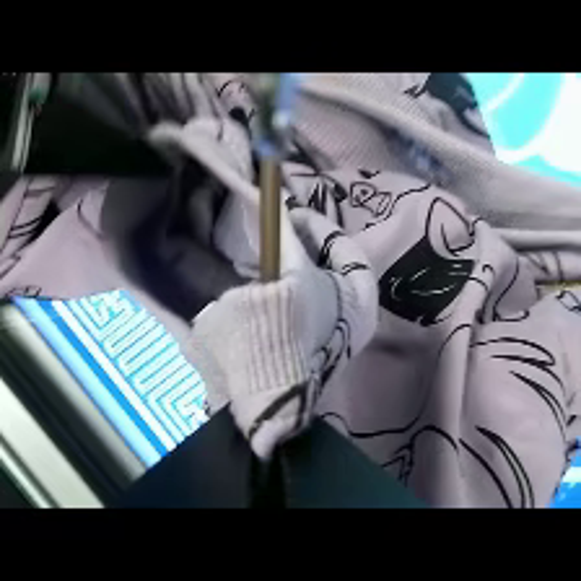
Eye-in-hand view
Query: Based on this photo, what's the distance between the surface at (499, 99) and the surface at (99, 416), in meters? Tell me briefly.
Result: About 0.354 meters apart.
Query: Based on this photo, what's the distance between the surface at (47, 491) and the surface at (97, 447), in meters? Tell me briefly.
Result: About 0.052 meters apart.
Query: Based on this photo, what's the distance between the surface at (136, 359) and the surface at (125, 447), in meters? Tell me briefly.
Result: About 0.068 meters apart.
Query: Could you estimate how much farther the surface at (97, 447) is from the camera than the surface at (190, 481), in meters? Tell me briefly.
Result: About 0.321 meters.
Query: camera to the surface at (136, 359) distance pls
I need it in meters. Answer in a sentence.
Result: It's 0.441 meters away.
Query: how far away is the surface at (99, 416) from the camera in this shot
I need it in meters. Tell me briefly.
Result: Around 0.449 meters.
Query: Where along the depth axis is the surface at (47, 491), counting from the camera, in meters? Tell me briefly.
Result: 0.455 meters, roughly.
